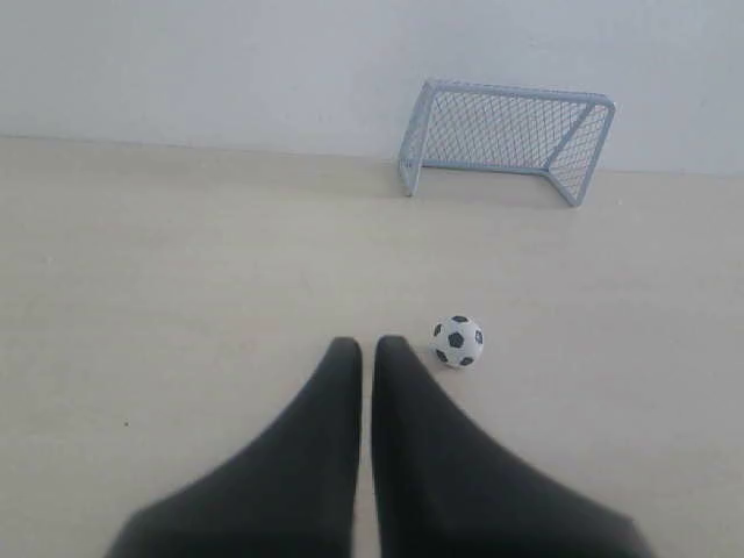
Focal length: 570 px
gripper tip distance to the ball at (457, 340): 265 mm
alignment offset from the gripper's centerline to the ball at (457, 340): right 56 mm; down 114 mm
